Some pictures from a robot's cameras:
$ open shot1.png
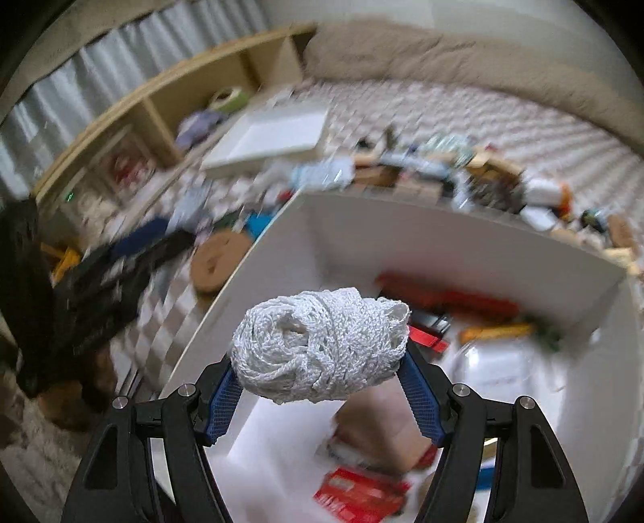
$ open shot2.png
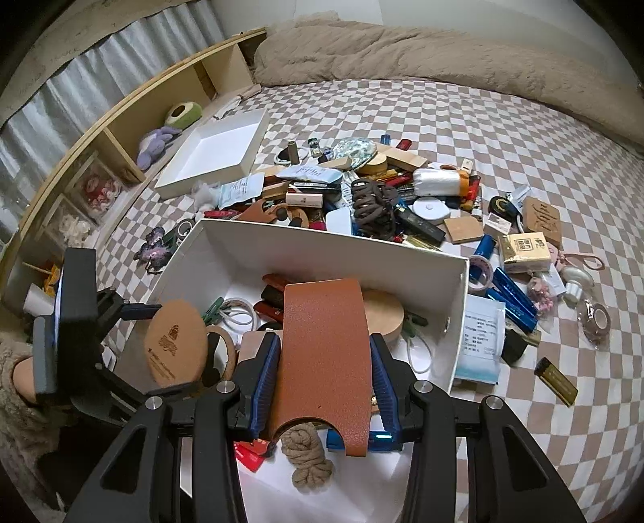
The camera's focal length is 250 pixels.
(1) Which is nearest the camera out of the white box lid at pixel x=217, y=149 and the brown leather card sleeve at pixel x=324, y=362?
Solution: The brown leather card sleeve
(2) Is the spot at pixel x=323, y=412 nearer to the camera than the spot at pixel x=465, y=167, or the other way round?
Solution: The spot at pixel x=323, y=412
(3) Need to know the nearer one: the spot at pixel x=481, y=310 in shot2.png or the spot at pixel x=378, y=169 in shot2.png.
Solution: The spot at pixel x=481, y=310 in shot2.png
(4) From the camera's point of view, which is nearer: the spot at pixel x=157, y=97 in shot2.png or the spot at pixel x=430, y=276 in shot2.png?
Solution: The spot at pixel x=430, y=276 in shot2.png
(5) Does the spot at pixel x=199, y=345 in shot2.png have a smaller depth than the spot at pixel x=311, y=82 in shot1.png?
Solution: Yes
